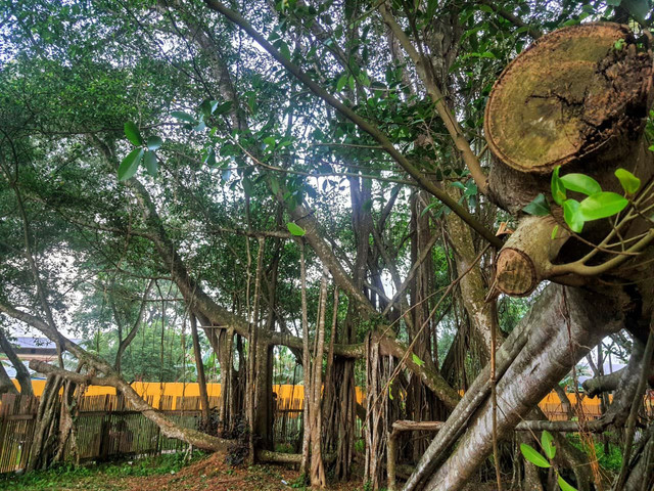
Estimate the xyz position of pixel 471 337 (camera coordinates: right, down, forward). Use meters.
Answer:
(1.52, 0.96, 4.74)

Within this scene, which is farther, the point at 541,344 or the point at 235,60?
the point at 235,60

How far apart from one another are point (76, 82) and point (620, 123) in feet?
17.8

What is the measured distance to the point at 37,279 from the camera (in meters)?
5.82

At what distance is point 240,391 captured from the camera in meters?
6.10

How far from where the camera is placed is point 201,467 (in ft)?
18.0

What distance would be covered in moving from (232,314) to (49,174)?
118 inches

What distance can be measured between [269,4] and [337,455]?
5.08m

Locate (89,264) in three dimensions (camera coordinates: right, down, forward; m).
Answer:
(-3.92, 0.31, 7.45)

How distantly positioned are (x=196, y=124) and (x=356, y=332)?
4641 millimetres

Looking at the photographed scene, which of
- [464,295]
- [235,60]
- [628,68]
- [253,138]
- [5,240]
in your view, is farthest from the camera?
[5,240]

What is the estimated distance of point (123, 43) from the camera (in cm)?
515

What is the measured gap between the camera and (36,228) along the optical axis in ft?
22.4

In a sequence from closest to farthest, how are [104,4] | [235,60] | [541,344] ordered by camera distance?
[541,344] → [104,4] → [235,60]

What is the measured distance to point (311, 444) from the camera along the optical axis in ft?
16.4

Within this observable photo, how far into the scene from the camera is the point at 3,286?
6922mm

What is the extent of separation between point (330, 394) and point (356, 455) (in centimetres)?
78

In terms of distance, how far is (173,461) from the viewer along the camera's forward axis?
636 centimetres

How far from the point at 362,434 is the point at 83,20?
5.79 meters

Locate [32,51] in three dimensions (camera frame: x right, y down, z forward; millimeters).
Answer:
(-3688, -2423, 5652)

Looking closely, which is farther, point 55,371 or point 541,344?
point 55,371

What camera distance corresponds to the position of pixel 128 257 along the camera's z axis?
20.9 ft

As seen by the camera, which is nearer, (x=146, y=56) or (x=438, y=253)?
(x=146, y=56)
